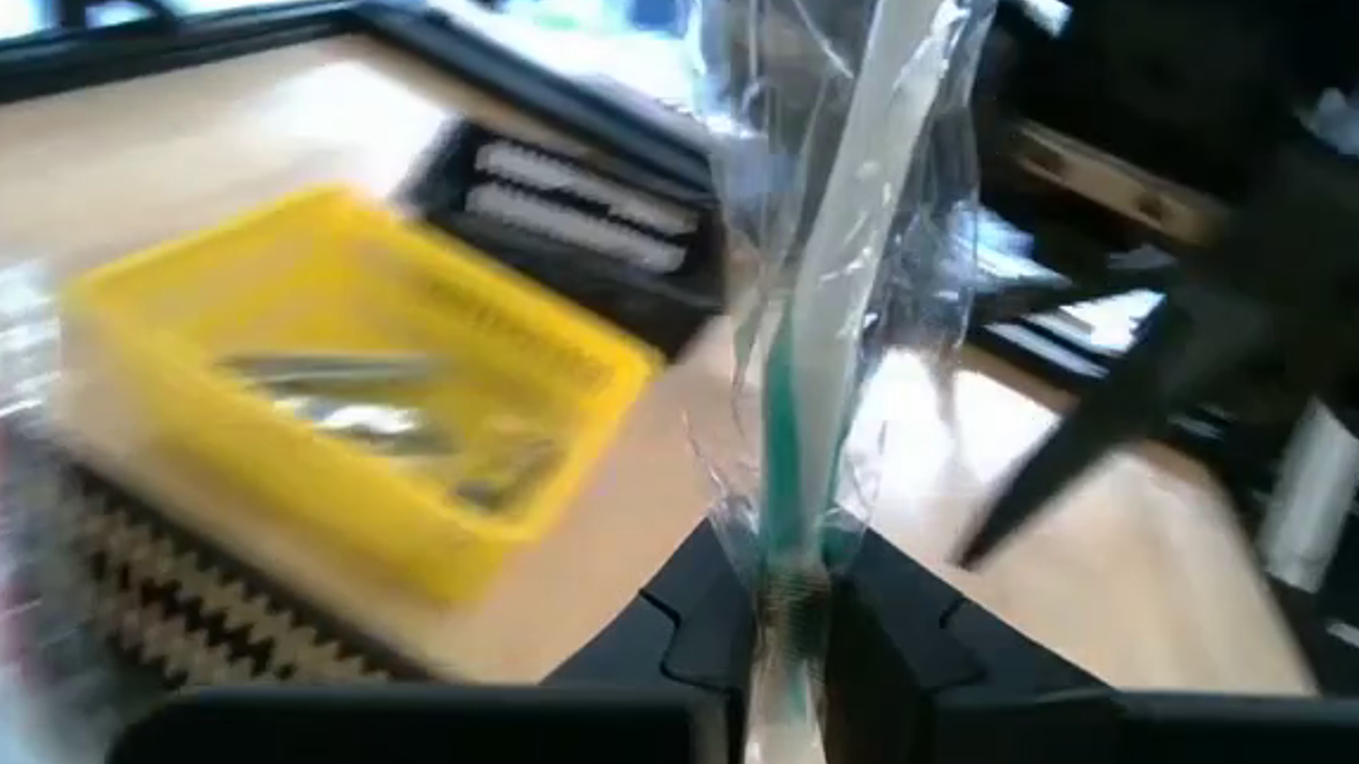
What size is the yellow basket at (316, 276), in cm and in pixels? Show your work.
Real size ≈ 15.2 cm
Edge pixels: (142, 254), (575, 490)
Size in pixels = sqrt((575 - 142)^2 + (490 - 254)^2) = 493 px
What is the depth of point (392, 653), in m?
0.18
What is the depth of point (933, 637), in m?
0.07
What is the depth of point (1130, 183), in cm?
14.7
